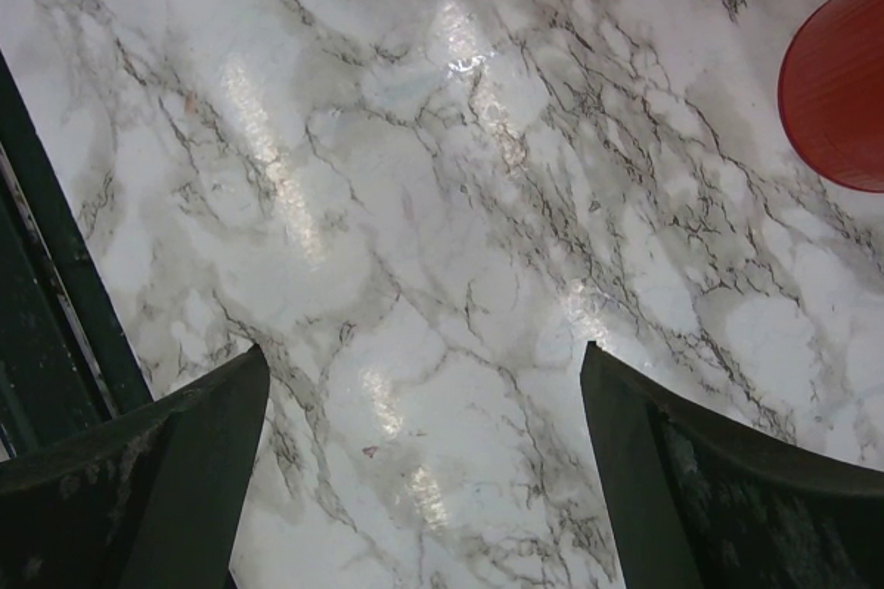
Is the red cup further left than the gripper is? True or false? False
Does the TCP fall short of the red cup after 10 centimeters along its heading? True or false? True
